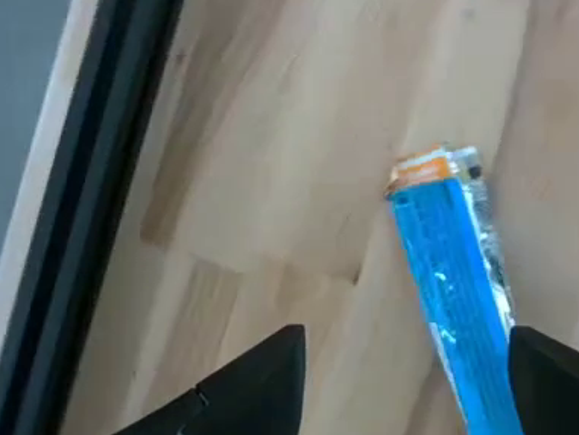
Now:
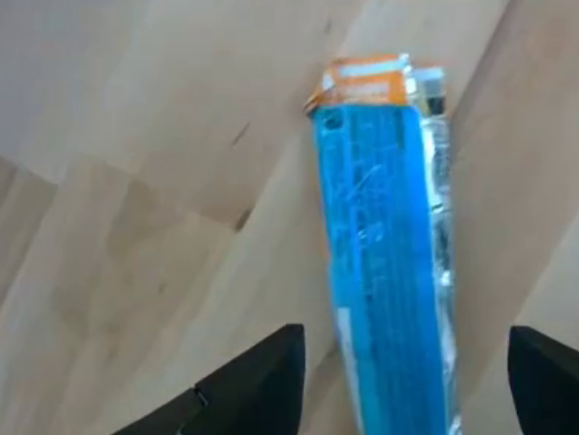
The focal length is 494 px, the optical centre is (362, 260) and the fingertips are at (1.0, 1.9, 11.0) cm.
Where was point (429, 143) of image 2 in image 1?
[469, 199]
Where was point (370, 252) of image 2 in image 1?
[443, 281]
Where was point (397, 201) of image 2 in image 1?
[455, 242]
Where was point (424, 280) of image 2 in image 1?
[485, 294]
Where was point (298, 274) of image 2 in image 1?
[399, 306]
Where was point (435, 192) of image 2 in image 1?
[481, 231]
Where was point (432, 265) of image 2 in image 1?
[489, 282]
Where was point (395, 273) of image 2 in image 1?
[463, 292]
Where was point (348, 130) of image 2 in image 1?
[413, 202]
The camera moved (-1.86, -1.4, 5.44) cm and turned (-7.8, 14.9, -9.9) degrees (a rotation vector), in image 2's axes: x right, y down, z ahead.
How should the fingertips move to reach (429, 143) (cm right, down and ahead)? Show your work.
Same point in image 1: (469, 199)
Lens distortion: small
With the camera's turn undone = (469, 199) rotated by (7.8, -14.9, 9.9) degrees = (355, 140)
Shift in x = 355 - 429 = -74 px
Pixels from centre = 355 - 362 = -7 px
Depth = (focal length · move right - pixels from centre · move ahead) / shift = (494 · (-1.86) - (-7) · 5.44) / (-74) = (-918.84 - (-38.08)) / (-74) = -880.76 / (-74) = 11.9 cm
Right of the camera = (x - centre x) · depth / focal length = (429 - 362) · 11.9 / 494 = 1.6 cm
Down from the camera = (y - centre y) · depth / focal length = (143 - 260) · 11.9 / 494 = -2.8 cm
From the fingertips = (right, down, depth) - fingertips = (1.6, -2.8, 11.9) - (1.0, 1.9, 11.0) = (0.6, -4.7, 0.9) cm
Would closing now pinch that exact spot? no
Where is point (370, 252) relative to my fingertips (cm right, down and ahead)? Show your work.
Same point in image 1: (443, 281)
Lens distortion: small
With the camera's turn undone = (443, 281) rotated by (7.8, -14.9, 9.9) degrees = (315, 216)
Shift in x = 315 - 370 = -55 px
Pixels from centre = 315 - 362 = -47 px
Depth = (focal length · move right - pixels from centre · move ahead) / shift = (494 · (-1.86) - (-47) · 5.44) / (-55) = (-918.84 - (-255.68)) / (-55) = -663.16 / (-55) = 12.1 cm
Right of the camera = (x - centre x) · depth / focal length = (370 - 362) · 12.1 / 494 = 0.2 cm
Down from the camera = (y - centre y) · depth / focal length = (252 - 260) · 12.1 / 494 = -0.2 cm
From the fingertips = (right, down, depth) - fingertips = (0.2, -0.2, 12.1) - (1.0, 1.9, 11.0) = (-0.8, -2.1, 1.1) cm
Would closing now pinch that exact spot? no
